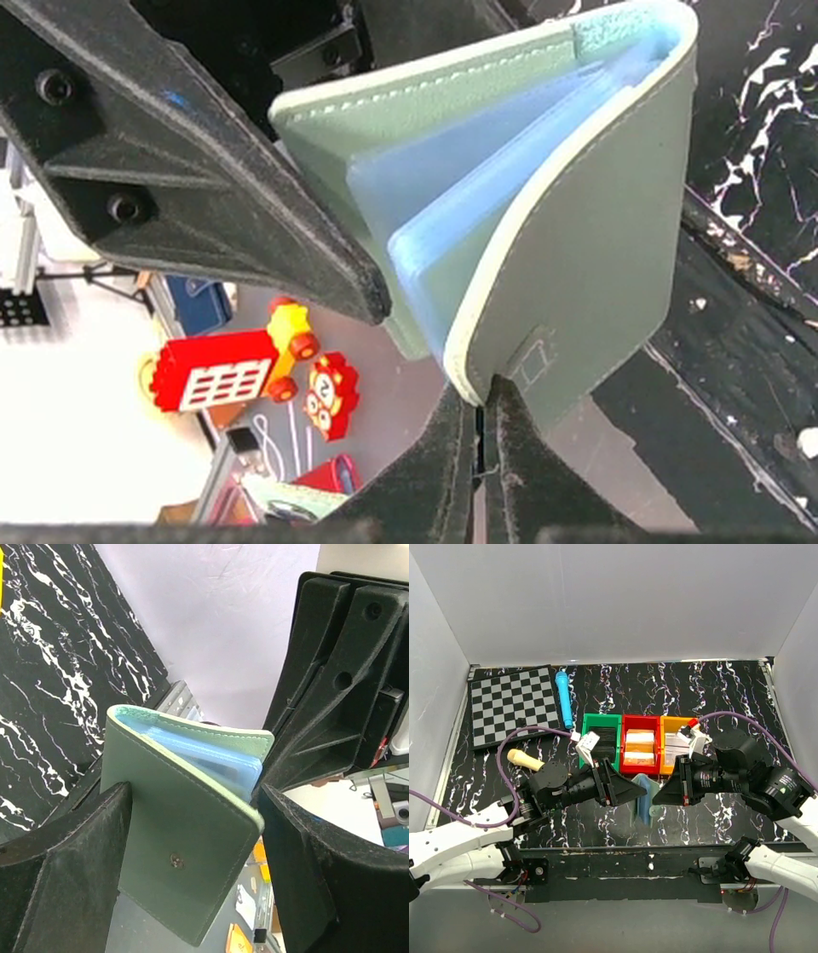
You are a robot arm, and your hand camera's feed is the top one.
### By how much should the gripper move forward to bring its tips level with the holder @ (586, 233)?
1.9 cm.

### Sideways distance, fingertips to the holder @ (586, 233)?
1.9 cm to the right.

